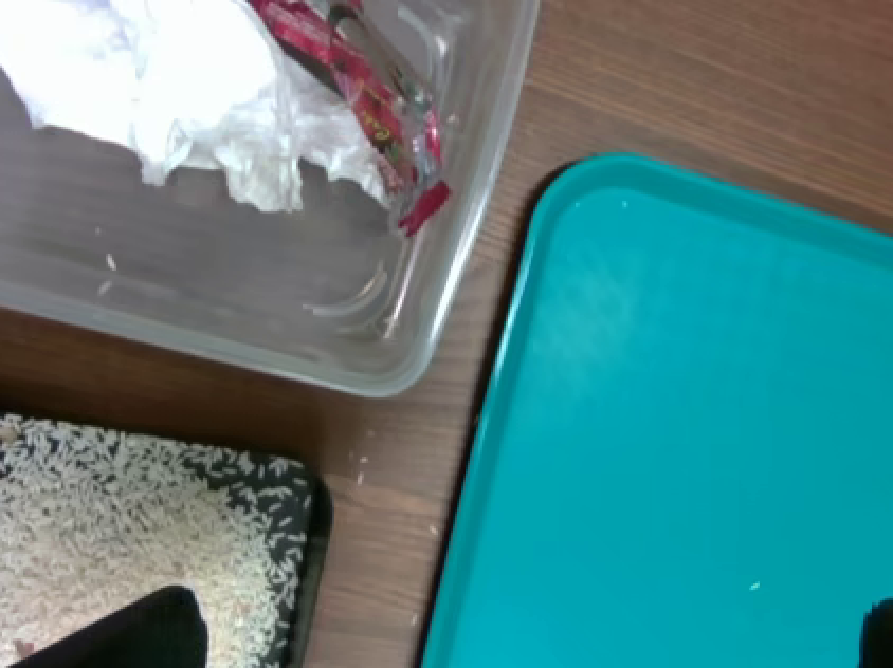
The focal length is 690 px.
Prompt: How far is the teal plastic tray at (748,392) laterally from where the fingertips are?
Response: Right 4.7 inches.

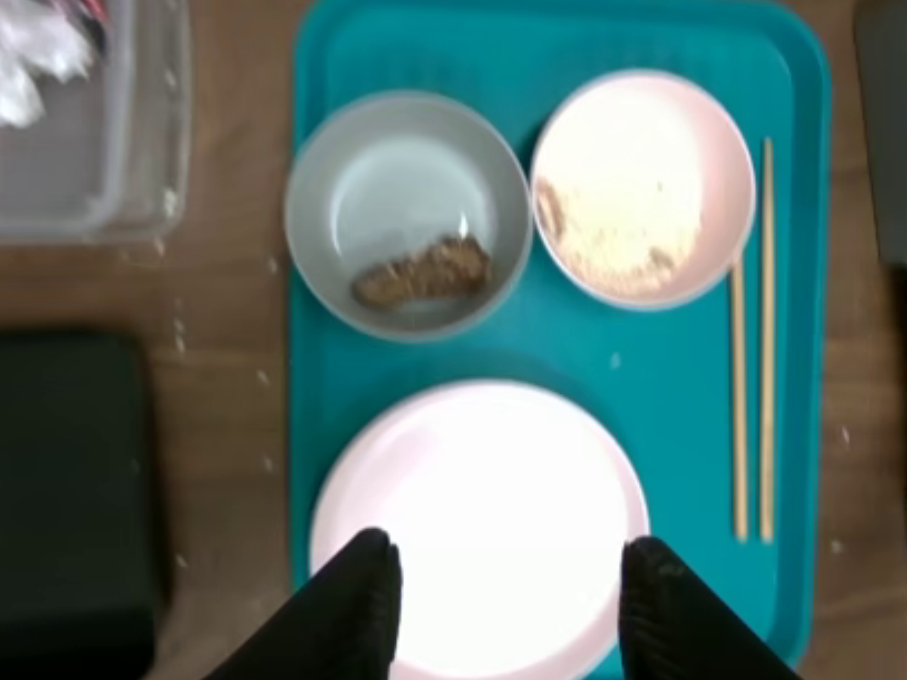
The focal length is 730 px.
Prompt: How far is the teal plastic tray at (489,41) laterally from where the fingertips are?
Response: Left 0.5 inches.

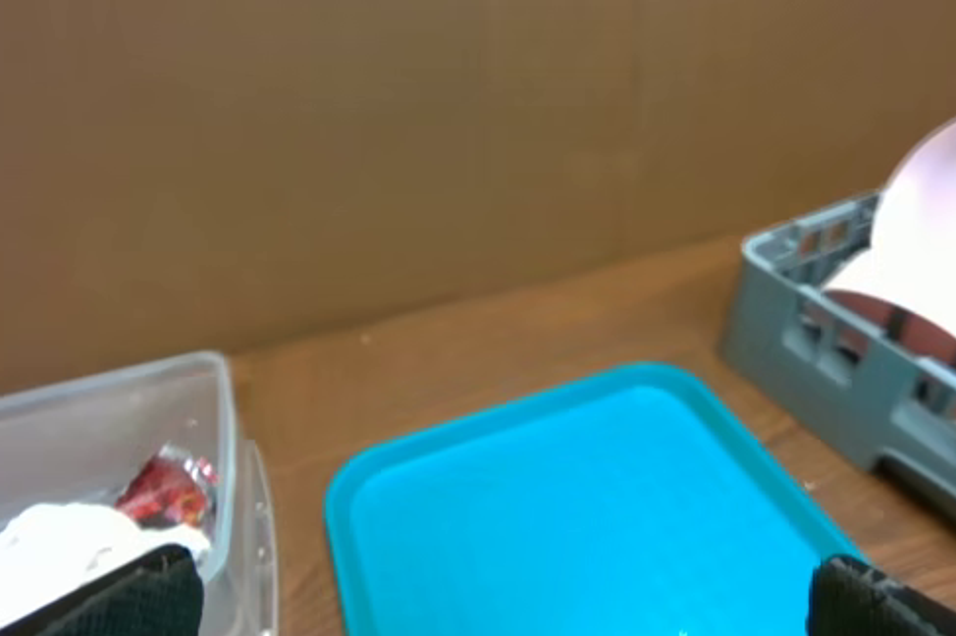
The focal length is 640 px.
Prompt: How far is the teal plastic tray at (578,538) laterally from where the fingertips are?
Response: Right 1.9 inches.

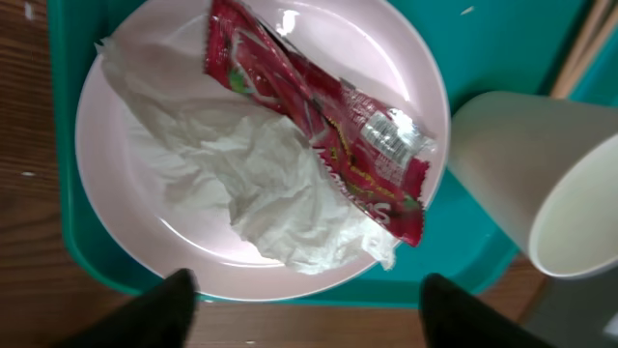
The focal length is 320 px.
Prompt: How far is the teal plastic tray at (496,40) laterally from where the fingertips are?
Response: Right 4.0 inches.

